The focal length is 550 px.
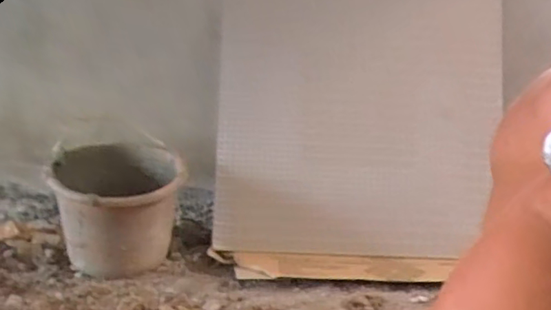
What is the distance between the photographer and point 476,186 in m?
1.120

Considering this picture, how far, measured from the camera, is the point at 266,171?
1139 mm

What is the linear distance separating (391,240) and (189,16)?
67.9cm

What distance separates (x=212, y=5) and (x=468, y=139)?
632mm

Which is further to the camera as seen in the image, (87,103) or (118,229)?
(87,103)

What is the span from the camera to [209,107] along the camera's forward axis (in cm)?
150.9

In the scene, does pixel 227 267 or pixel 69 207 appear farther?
pixel 227 267

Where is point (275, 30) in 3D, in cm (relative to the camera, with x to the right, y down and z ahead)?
(-0.1, -31.4, 138.2)

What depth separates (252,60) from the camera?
4.763 feet

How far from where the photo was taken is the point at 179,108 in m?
1.475

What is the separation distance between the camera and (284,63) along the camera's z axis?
1.453 metres

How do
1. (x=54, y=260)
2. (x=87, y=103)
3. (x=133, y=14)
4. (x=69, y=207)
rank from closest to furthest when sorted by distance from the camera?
(x=69, y=207), (x=54, y=260), (x=133, y=14), (x=87, y=103)

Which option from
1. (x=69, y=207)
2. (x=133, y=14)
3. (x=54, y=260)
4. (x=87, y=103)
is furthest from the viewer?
(x=87, y=103)

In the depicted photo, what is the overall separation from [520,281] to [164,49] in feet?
3.946

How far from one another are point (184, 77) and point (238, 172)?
404mm

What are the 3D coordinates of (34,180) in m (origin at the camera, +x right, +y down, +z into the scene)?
(-0.568, 0.059, 1.292)

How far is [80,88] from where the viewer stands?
133.7 centimetres

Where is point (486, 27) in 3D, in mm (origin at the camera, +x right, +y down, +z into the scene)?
(446, -269, 1159)

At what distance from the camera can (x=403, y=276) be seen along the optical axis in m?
1.020

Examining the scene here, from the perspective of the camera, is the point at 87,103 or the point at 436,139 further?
the point at 87,103

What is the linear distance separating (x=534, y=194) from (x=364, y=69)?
2.954ft

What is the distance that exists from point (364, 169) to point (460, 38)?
1.105 feet

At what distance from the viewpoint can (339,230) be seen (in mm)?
1119
